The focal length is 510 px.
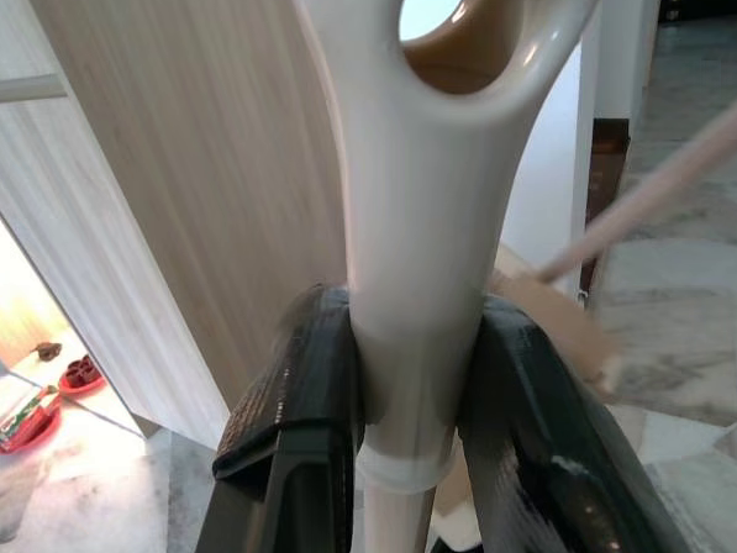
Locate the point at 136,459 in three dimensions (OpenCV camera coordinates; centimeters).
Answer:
(-51.9, 41.0, 112.7)

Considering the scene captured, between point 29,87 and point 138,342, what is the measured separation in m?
0.43

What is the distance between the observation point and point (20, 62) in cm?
56.0

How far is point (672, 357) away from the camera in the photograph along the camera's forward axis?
1087 mm

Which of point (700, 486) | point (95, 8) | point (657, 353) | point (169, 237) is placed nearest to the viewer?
point (95, 8)

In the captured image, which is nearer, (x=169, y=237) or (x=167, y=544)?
(x=169, y=237)

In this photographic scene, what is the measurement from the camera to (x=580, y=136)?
0.77 m

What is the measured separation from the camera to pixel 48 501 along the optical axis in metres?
1.08

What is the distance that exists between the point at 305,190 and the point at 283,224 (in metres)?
0.08

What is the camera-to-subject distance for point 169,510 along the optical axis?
0.99 metres

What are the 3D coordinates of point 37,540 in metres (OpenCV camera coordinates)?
(-0.655, 0.522, 1.003)

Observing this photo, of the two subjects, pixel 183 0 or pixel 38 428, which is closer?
pixel 183 0

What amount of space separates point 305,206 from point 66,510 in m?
0.81

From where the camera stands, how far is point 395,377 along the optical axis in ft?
0.26

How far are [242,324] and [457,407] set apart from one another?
0.78 meters

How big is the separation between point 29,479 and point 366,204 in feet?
4.62

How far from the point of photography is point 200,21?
687mm

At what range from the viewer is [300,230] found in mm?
924

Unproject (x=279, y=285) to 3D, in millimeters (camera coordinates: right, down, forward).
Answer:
(-157, 17, 897)

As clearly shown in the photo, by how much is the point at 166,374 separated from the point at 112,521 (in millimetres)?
372

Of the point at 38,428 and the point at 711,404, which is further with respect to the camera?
the point at 38,428

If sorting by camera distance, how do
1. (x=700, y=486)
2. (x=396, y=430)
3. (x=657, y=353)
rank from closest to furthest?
1. (x=396, y=430)
2. (x=700, y=486)
3. (x=657, y=353)

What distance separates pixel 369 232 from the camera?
0.07 metres
